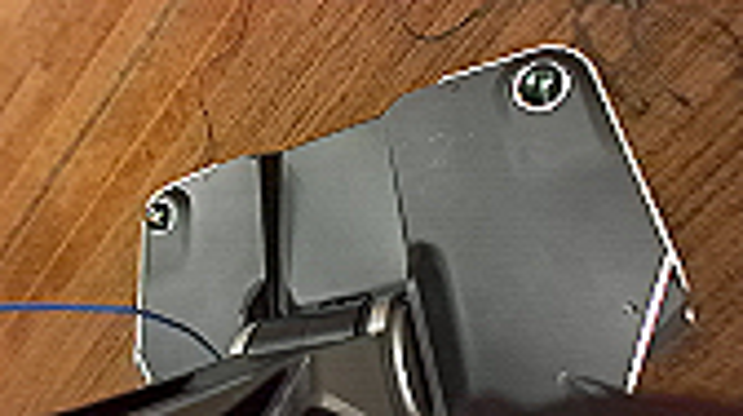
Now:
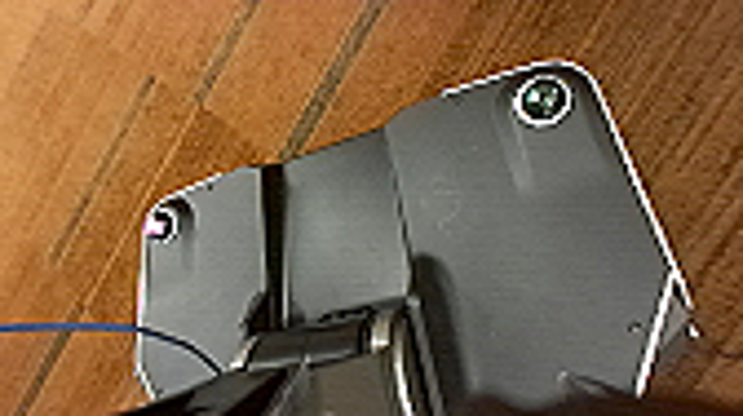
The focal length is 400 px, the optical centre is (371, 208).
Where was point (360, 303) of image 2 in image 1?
[359, 289]
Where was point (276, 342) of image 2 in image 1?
[275, 327]
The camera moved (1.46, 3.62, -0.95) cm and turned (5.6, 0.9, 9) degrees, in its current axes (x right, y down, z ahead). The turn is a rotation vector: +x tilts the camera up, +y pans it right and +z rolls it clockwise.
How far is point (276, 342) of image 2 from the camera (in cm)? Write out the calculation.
Same point in image 1: (275, 327)
Lens distortion: small
Without the rotation = (275, 327) rotated by (-5.6, -0.9, -9) degrees = (288, 386)
Shift in y = 386 - 342 = 44 px
Pixels from centre = 386 - 208 = 178 px
Depth = (focal length * move down - pixels from centre * move ahead) / shift = (400 * 3.62 - 178 * (-0.95)) / 44 = (1448 - (-169.1)) / 44 = 1617.1 / 44 = 36.8 cm
